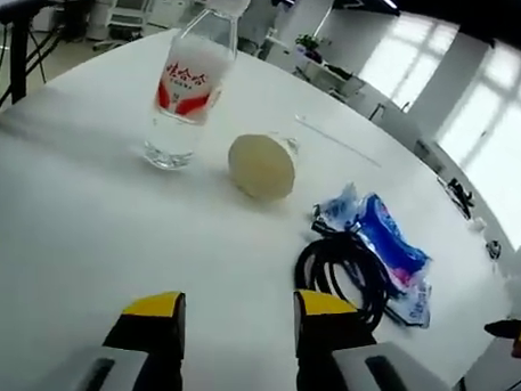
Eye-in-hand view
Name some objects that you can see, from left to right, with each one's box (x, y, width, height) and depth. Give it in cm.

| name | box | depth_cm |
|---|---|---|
| beige paper cup | [228, 133, 70, 68] | 23.8 |
| coiled black cable | [294, 231, 97, 100] | 20.7 |
| green potted plant | [295, 34, 26, 29] | 327.1 |

